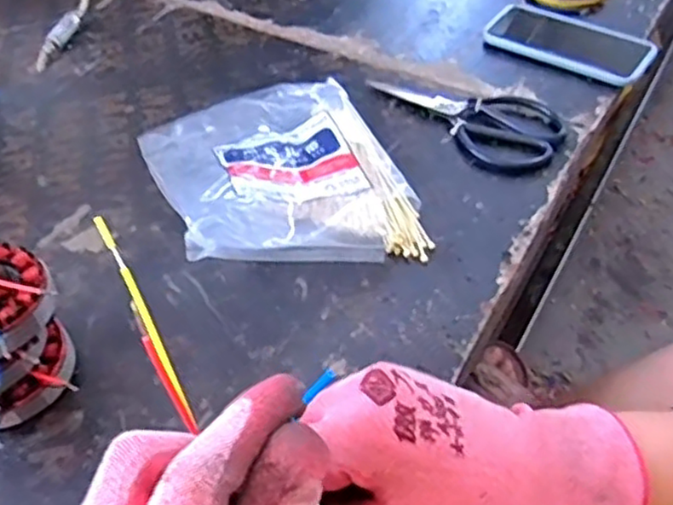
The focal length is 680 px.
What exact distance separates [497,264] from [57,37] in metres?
0.556

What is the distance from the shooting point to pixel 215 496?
0.185 meters

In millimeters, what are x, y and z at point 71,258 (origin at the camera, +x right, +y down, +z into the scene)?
(-221, 5, 566)

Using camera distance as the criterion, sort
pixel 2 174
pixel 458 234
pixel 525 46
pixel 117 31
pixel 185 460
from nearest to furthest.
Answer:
1. pixel 185 460
2. pixel 458 234
3. pixel 2 174
4. pixel 525 46
5. pixel 117 31

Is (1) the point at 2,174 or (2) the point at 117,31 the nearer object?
(1) the point at 2,174

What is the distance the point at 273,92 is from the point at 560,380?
26.83 inches

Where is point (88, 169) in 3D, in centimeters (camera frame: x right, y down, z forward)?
(-23.4, -7.8, 63.8)

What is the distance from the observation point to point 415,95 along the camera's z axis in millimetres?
673

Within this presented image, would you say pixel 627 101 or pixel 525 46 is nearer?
pixel 525 46

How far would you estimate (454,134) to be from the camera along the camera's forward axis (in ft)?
2.088

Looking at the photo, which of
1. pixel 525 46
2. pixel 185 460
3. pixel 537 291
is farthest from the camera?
pixel 537 291

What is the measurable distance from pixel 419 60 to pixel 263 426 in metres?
0.597

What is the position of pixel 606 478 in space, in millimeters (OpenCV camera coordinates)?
(102, 85, 255)

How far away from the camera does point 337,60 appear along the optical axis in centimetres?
72.7

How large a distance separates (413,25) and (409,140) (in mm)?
206

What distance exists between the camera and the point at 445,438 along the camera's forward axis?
0.246 m

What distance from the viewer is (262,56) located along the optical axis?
29.27 inches

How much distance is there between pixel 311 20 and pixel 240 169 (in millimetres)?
302

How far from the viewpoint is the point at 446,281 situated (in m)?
0.530

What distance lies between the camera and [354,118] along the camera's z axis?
0.647m

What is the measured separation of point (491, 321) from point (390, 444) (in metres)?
0.284

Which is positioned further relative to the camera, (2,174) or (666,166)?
(666,166)

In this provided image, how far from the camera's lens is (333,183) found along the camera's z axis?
22.65 inches
